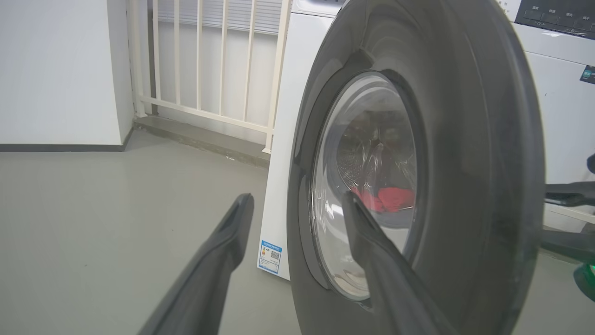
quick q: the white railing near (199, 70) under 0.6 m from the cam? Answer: No.
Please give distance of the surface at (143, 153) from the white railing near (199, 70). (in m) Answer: Approximately 0.599 m.
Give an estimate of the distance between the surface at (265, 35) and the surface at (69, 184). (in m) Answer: About 1.111 m.
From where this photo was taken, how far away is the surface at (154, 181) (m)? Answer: Maybe 1.072 m.
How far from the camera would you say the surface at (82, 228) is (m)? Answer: About 0.732 m from the camera.
